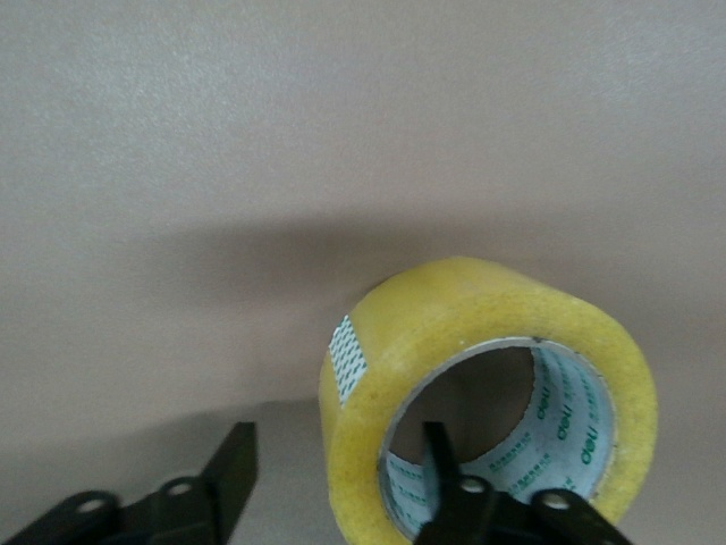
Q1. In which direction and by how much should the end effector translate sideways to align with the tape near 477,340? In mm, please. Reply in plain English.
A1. 41 mm to the right to line up with the tape near 477,340.

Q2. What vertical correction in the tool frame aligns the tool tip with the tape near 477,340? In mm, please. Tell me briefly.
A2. 49 mm up in the wrist view.

